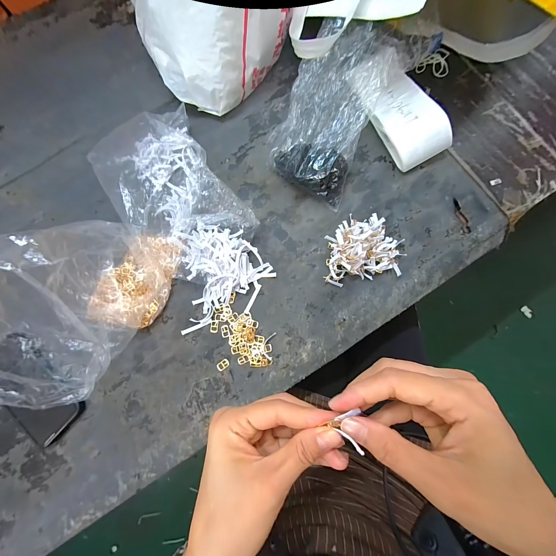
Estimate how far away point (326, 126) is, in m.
0.335
